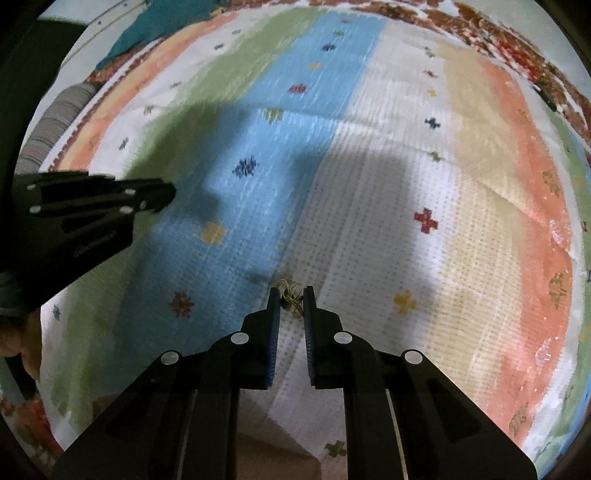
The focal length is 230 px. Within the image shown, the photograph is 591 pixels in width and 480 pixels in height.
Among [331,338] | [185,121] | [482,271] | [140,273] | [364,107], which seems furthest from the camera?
[185,121]

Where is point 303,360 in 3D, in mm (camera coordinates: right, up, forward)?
(5, -74, 127)

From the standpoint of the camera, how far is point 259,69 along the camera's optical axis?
0.220m

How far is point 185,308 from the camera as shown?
0.146 m

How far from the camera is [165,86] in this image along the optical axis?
9.37 inches

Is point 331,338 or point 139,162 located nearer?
point 331,338

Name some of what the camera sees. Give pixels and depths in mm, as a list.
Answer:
- mat (388,207): 145 mm

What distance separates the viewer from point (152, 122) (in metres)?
0.210

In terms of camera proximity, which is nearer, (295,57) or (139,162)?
(139,162)

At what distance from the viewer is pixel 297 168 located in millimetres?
164

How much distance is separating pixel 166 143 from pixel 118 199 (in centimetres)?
13.0

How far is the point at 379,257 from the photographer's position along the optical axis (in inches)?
5.43

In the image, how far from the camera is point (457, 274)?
0.415ft

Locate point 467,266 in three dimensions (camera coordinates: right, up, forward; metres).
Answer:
(0.122, -0.017, 0.127)

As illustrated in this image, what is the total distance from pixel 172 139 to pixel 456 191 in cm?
26.8

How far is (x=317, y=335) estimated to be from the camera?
0.083 meters

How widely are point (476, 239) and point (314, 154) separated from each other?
0.142 meters
